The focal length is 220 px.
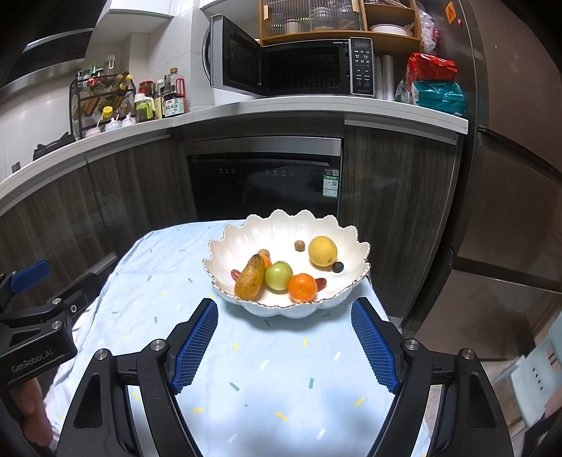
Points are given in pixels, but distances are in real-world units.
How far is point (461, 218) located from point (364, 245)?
321mm

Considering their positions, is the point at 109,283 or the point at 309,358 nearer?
the point at 309,358

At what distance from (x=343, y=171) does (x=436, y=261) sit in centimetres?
40.5

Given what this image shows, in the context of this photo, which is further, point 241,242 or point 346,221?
point 346,221

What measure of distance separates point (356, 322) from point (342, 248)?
316 mm

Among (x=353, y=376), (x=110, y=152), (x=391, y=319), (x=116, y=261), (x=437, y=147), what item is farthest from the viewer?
(x=391, y=319)

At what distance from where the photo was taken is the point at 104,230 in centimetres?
51.9

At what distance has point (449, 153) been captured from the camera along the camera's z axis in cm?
40.1

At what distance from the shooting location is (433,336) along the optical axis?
1.857ft

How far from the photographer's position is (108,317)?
0.287 meters

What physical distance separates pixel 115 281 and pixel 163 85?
2.907ft

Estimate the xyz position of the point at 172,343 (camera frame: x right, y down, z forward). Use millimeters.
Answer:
(-45, 41, 72)

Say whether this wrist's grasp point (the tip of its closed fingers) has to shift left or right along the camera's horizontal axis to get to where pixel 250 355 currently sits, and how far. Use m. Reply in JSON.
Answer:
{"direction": "left", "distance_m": 0.046}

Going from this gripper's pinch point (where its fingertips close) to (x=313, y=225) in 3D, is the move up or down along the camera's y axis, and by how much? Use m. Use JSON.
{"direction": "up", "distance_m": 0.073}

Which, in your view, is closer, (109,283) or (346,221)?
(109,283)

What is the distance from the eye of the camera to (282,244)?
467mm

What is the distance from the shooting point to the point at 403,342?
7.0cm

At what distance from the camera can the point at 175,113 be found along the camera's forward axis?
0.696 metres

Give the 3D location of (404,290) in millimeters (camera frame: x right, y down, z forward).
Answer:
(422, 171, 667)

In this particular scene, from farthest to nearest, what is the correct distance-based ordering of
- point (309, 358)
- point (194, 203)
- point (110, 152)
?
point (194, 203) > point (110, 152) > point (309, 358)

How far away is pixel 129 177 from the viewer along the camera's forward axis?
1.873 feet

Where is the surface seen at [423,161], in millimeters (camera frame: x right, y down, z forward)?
(359, -209, 449)

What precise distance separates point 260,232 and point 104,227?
529 mm

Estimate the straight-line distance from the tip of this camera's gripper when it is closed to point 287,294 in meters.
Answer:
0.227

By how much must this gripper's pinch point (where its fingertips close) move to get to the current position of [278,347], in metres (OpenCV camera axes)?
(-0.010, 0.108, 0.144)

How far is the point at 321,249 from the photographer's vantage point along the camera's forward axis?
38.5cm

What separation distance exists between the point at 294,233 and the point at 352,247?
0.137 m
